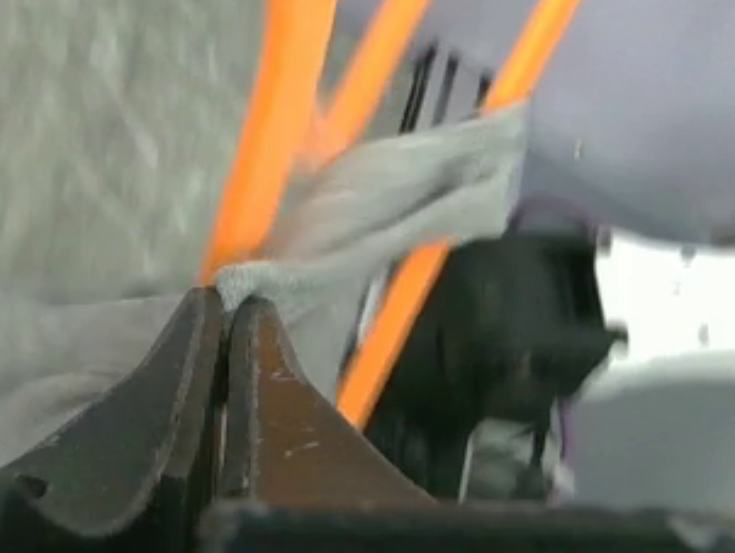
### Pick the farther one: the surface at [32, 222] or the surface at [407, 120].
The surface at [407, 120] is the more distant one.

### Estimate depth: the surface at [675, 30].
It's roughly 671mm from the lens.

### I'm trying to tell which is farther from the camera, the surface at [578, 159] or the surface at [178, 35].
Probably the surface at [578, 159].

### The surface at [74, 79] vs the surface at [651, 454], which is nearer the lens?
The surface at [74, 79] is nearer the lens.

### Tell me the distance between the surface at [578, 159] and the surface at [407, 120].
Looks like 158mm.

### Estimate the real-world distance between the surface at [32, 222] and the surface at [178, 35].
I'd say 178mm.

